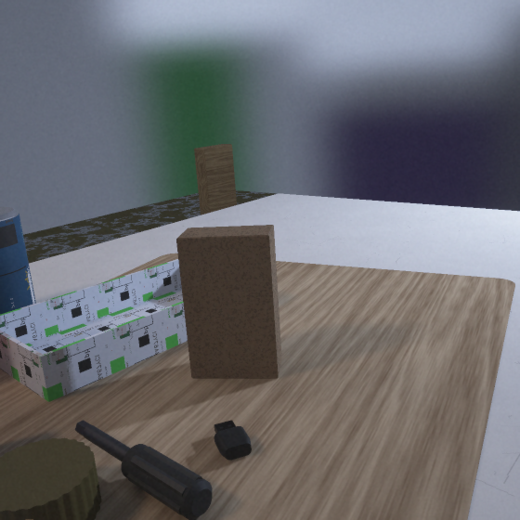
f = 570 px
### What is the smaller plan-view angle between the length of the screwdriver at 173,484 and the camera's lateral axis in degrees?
42°.

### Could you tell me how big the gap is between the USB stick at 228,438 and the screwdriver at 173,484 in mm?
29 mm.

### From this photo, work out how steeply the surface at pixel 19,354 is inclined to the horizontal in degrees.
90°.

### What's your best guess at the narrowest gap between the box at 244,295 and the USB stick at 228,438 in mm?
66 mm.

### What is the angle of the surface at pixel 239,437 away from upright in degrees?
87°.

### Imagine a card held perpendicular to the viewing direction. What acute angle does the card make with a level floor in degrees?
74°.

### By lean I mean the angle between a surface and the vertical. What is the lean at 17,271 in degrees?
0°.

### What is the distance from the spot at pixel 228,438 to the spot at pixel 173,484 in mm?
56 mm.

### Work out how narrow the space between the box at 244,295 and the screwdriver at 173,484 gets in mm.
91 mm.

